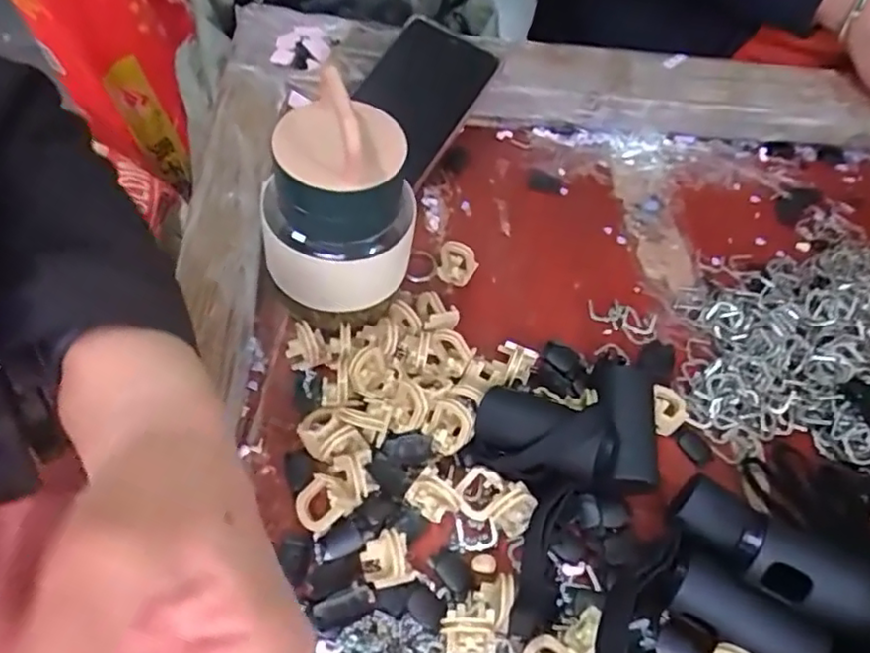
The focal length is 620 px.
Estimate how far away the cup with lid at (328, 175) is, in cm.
31.0
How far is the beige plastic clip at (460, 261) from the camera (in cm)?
38.3
